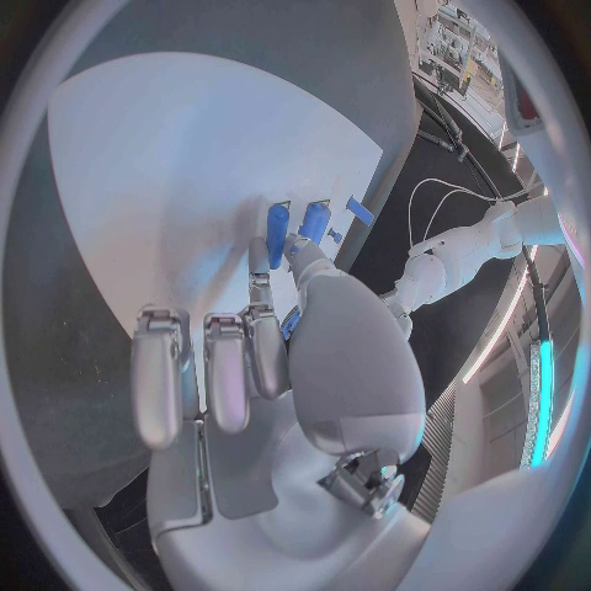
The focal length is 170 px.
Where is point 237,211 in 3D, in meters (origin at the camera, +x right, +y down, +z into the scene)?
(-0.036, -0.045, 0.104)

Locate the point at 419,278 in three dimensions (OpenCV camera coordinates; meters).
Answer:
(0.283, -0.028, 0.299)

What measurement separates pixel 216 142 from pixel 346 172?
175 mm

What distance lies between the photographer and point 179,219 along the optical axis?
7.5 centimetres

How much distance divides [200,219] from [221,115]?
0.05m

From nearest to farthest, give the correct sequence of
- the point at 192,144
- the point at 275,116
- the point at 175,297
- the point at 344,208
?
the point at 192,144, the point at 275,116, the point at 175,297, the point at 344,208

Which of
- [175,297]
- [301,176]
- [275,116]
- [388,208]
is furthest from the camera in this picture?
[388,208]

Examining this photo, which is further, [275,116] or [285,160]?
[285,160]

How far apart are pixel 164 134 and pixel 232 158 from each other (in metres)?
0.04

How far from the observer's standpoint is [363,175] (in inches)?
9.17

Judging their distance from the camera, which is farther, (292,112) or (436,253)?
(436,253)

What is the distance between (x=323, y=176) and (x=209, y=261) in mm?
129

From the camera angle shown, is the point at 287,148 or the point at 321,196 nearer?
the point at 287,148

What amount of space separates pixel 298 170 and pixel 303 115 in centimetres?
3.8

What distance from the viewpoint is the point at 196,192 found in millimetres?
75

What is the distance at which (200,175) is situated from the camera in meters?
0.07

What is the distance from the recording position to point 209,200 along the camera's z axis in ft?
0.28

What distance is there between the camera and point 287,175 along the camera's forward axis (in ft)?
0.39

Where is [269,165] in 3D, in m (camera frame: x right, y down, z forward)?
(-0.014, -0.071, 0.101)

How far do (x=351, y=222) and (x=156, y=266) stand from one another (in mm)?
331

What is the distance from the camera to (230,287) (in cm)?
14.7

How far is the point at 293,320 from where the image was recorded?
0.35 metres

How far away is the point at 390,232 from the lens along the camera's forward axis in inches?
24.88
